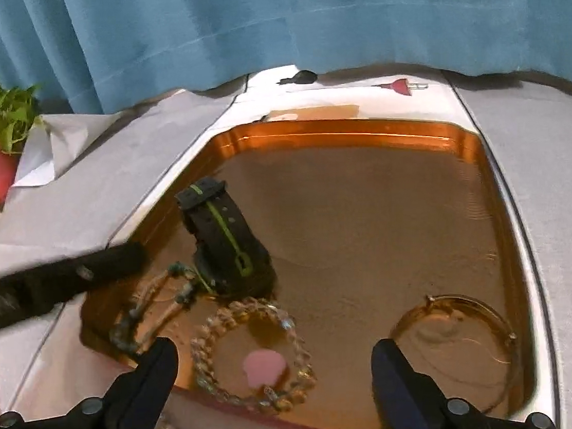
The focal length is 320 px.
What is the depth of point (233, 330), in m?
0.16
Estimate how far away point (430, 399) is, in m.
0.07
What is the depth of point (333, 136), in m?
0.28
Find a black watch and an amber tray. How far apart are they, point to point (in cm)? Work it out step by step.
Black watch: pixel (228, 246), depth ≈ 14.4 cm
Amber tray: pixel (480, 158), depth ≈ 19.8 cm
Difference in the image plane ≈ 19.3 cm
Depth difference = 19.8 - 14.4 = 5.4 cm
Distance = √(difference in the image plane² + depth difference²) = √(19.3² + 5.4²) = 20.0 cm
